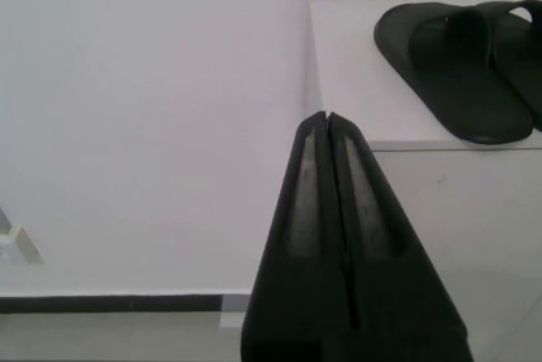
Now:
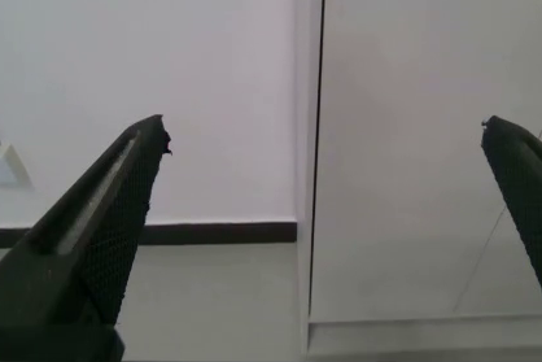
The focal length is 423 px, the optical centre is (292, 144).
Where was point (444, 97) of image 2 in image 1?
[450, 267]
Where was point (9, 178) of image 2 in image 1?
[20, 259]
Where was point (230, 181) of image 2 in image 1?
[236, 260]
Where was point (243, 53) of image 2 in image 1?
[251, 156]
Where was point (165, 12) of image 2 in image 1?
[175, 121]
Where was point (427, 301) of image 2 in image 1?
out of view
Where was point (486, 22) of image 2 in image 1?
[494, 216]
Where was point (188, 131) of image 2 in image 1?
[196, 219]
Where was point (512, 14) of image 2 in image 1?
[520, 210]
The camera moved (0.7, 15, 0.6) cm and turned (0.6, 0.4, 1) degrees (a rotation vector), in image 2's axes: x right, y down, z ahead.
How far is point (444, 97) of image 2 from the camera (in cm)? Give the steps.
Match in image 1: (450, 267)
Lens distortion: small
Without the rotation = (450, 267) rotated by (-0.6, -0.4, -1) degrees = (449, 269)
Shift in y = 269 - 97 = 172 px
Pixels from centre = 269 - 144 = 125 px
Depth = (focal length * move down - pixels from centre * move ahead) / shift = (423 * 15 - 125 * 0.6) / 172 = (6345 - 75) / 172 = 6270 / 172 = 36.5 cm
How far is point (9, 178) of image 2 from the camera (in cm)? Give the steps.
Match in image 1: (20, 259)
Lens distortion: small
Without the rotation = (20, 259) rotated by (-0.6, -0.4, -1) degrees = (17, 269)
Shift in y = 269 - 178 = 91 px
Pixels from centre = 269 - 144 = 125 px
Depth = (focal length * move down - pixels from centre * move ahead) / shift = (423 * 15 - 125 * 0.6) / 91 = (6345 - 75) / 91 = 6270 / 91 = 68.9 cm
